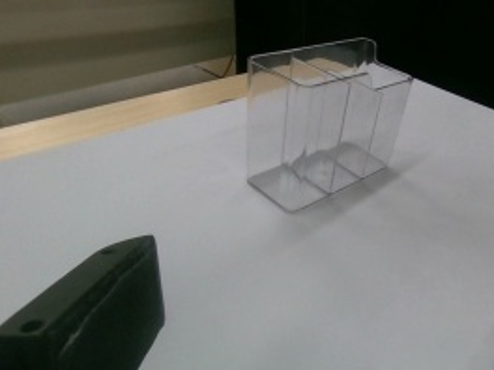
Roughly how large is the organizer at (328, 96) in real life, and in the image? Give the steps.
Real size ≈ 11.9 cm
Opposite edges: (329, 43), (329, 193)
Size in pixels = 193 − 43 = 150 px
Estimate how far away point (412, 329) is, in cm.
24.0
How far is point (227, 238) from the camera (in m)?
0.280
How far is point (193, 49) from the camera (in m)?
1.612
